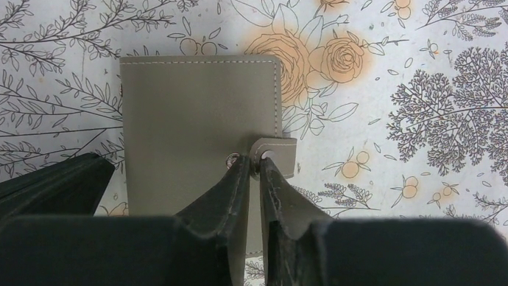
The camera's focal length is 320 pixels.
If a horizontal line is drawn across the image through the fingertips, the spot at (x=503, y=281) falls below it.
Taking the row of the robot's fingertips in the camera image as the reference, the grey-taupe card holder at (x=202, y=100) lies above it.
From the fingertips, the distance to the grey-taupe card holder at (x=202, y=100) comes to 4.0 cm.
